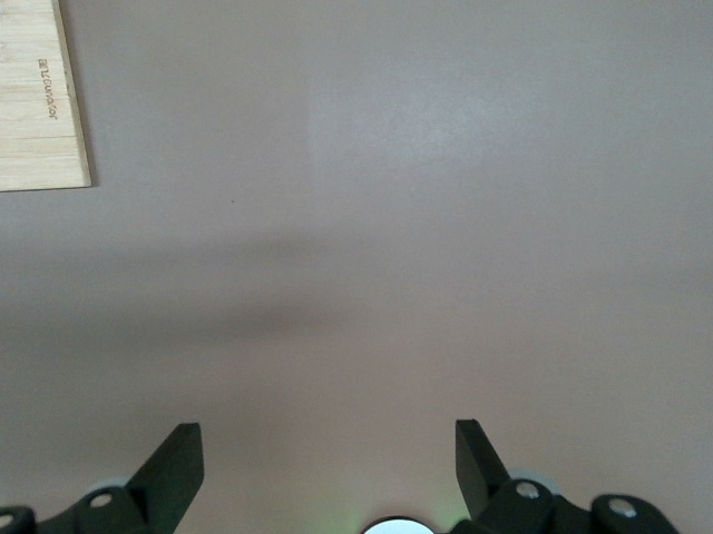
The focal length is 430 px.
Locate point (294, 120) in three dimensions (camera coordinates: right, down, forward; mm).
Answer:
(-84, -193, 559)

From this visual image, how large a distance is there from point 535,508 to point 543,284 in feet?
1.838

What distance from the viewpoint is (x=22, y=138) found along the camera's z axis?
540 millimetres

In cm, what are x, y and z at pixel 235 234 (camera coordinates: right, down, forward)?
(-16.9, -4.7, 58.9)

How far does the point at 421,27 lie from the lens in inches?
21.14

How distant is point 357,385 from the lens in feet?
2.095

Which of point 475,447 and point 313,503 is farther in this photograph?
point 313,503

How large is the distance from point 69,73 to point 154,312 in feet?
1.056

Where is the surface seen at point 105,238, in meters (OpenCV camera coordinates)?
(-0.348, -0.041, 0.587)

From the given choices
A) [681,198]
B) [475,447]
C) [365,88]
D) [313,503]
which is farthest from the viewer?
[313,503]

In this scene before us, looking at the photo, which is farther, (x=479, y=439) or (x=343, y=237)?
(x=343, y=237)

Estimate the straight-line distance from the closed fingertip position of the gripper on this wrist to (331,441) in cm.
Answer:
53.5

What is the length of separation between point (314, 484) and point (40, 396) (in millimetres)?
431

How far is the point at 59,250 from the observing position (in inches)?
23.18

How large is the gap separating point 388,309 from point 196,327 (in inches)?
10.83

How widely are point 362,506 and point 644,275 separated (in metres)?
0.552

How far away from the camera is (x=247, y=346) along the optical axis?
0.623 meters

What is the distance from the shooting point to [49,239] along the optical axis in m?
0.585

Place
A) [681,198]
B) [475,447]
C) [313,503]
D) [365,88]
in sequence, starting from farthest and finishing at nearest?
[313,503]
[681,198]
[365,88]
[475,447]

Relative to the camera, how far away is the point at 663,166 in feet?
1.895

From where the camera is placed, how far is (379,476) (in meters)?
0.672

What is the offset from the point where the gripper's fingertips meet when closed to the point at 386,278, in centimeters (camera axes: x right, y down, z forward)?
(4.8, -4.6, 44.1)

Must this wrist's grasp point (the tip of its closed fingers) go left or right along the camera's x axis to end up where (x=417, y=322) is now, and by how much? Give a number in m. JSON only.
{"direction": "right", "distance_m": 0.094}

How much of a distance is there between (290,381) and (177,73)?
0.443 meters

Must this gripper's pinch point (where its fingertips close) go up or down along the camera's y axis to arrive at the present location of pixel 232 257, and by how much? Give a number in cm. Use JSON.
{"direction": "up", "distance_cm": 7.5}

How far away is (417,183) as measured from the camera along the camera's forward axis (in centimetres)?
57.8
